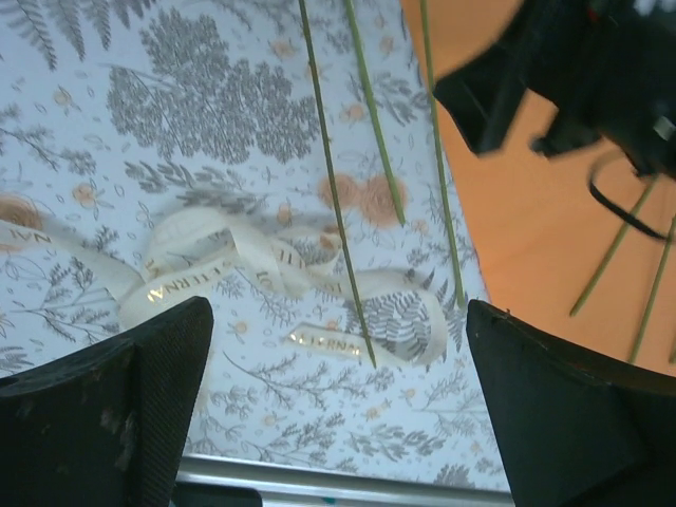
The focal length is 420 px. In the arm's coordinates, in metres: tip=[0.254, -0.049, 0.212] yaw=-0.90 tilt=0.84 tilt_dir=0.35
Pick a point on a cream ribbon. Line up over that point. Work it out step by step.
Cream ribbon: at (268, 261)
Spot straight below the gripper: (266, 262)
Offset right in the picture ≈ 0.002 m
Offset up in the picture ≈ 0.001 m
Picture right, in the arm's axes = (cos(yaw), sin(yaw)) = (cos(-0.90), sin(-0.90)) = (0.622, -0.783)
Picture up, in the arm's axes = (-sin(yaw), cos(yaw)) = (0.783, 0.622)
Move = offset right * picture right + offset up * picture up = 0.002 * (0.622, -0.783) + 0.001 * (0.783, 0.622) = (0.002, -0.001) m
New position = tip + move = (0.254, -0.049) + (0.002, -0.001) = (0.256, -0.050) m
Length of the move = sqrt(0.002^2 + (-0.001)^2) = 0.002 m
Lined up before moving (within 0.02 m)? 0.002 < 0.02, so yes
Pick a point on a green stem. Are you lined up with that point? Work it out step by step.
Green stem: at (374, 116)
Spot straight below the gripper: (266, 262)
Offset right in the picture ≈ 0.098 m
Offset up in the picture ≈ 0.119 m
Picture right, in the arm's axes = (cos(yaw), sin(yaw)) = (cos(-0.90), sin(-0.90)) = (0.622, -0.783)
Picture up, in the arm's axes = (-sin(yaw), cos(yaw)) = (0.783, 0.622)
Move = offset right * picture right + offset up * picture up = 0.098 * (0.622, -0.783) + 0.119 * (0.783, 0.622) = (0.154, -0.003) m
New position = tip + move = (0.254, -0.049) + (0.154, -0.003) = (0.408, -0.052) m
Length of the move = sqrt(0.154^2 + (-0.003)^2) = 0.154 m
Lined up (within 0.02 m)? 0.154 >= 0.02, so no
